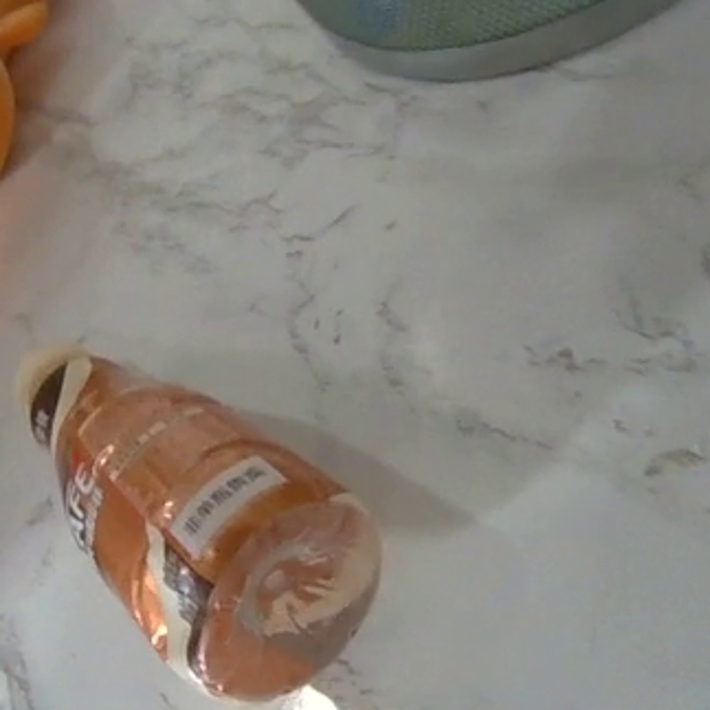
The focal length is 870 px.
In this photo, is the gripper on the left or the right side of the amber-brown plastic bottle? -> right
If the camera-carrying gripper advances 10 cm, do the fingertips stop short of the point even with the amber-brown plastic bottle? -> no
